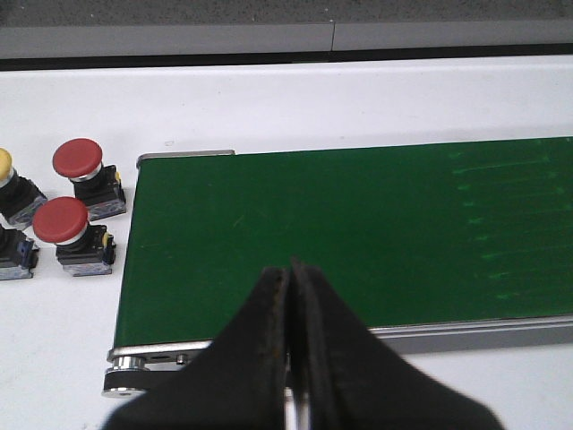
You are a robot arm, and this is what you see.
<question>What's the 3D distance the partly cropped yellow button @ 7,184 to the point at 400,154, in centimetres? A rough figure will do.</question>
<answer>32 centimetres</answer>
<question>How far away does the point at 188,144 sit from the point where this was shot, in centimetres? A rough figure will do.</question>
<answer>45 centimetres</answer>
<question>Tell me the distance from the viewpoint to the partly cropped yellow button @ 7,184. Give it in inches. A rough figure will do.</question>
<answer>14 inches</answer>
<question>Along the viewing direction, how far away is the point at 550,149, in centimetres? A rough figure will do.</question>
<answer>36 centimetres</answer>
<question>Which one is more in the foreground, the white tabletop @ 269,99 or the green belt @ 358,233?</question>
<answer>The green belt</answer>
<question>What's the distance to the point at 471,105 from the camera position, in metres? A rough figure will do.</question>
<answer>0.48 metres</answer>
